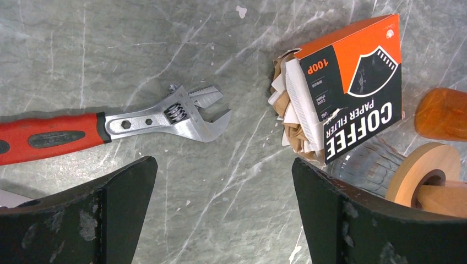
Straight-line distance, gripper fingertips to the adjustable wrench?
Answer:
16.5 centimetres
